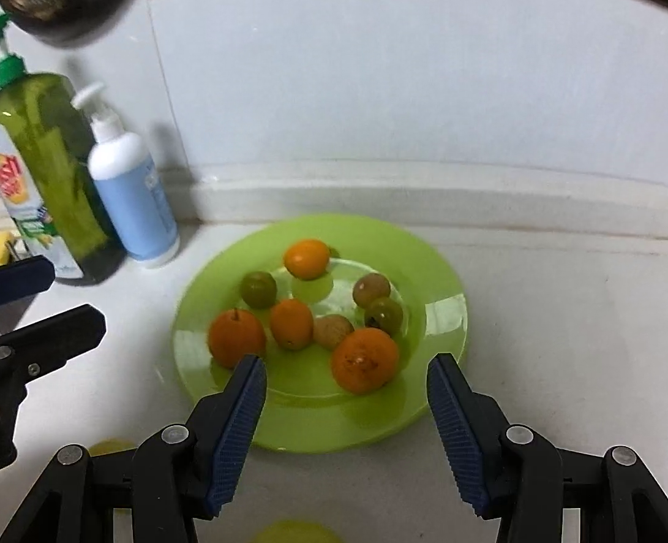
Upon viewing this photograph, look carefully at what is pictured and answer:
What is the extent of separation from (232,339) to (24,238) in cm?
27.9

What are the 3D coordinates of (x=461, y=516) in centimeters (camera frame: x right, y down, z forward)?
(7.1, 14.0, 17.2)

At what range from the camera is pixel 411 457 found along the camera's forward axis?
205 mm

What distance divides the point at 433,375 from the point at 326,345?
0.487 feet

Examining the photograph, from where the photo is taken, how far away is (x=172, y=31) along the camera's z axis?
0.27 metres

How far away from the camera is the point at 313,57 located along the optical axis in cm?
27.8

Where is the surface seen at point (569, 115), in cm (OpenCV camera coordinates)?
(21.0, -13.9, 27.0)

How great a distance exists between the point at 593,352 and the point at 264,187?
0.33 m

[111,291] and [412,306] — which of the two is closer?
[412,306]

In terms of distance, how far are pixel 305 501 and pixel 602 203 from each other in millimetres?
370

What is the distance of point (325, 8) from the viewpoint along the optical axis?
0.808ft

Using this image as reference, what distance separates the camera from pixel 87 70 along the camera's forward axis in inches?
11.59

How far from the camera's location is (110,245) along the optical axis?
1.117 ft

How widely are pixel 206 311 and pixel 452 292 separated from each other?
190 mm

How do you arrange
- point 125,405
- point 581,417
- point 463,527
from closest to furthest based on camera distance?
point 463,527 < point 581,417 < point 125,405

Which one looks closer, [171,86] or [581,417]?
[581,417]

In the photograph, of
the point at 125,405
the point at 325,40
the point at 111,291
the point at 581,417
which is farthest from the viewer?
the point at 111,291

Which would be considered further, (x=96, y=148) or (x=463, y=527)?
(x=96, y=148)

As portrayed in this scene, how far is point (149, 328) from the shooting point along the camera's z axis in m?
0.30

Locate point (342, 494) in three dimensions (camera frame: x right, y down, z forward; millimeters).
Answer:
(4, 130, 192)

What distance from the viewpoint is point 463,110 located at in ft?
0.95

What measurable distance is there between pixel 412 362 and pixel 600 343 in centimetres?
15.8

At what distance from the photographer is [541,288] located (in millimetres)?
288
